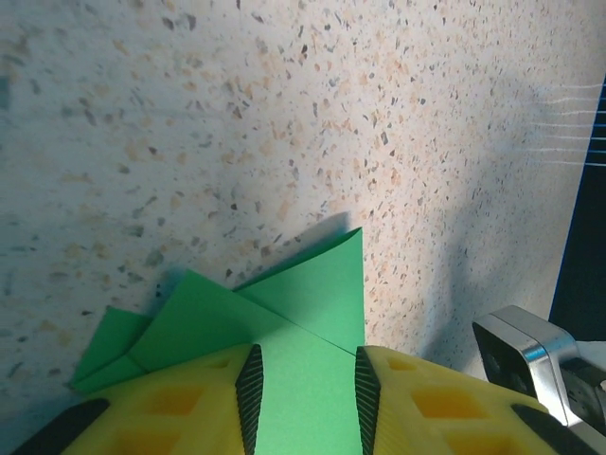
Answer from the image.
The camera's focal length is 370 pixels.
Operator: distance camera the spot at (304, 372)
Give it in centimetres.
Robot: 11.0
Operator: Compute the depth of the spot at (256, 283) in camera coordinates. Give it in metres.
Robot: 0.091
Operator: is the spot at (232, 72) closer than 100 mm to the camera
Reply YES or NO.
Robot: YES
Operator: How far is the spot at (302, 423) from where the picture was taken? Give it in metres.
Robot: 0.115
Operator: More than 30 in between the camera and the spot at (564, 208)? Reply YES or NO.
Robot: NO
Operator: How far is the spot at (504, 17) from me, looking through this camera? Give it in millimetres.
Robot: 180
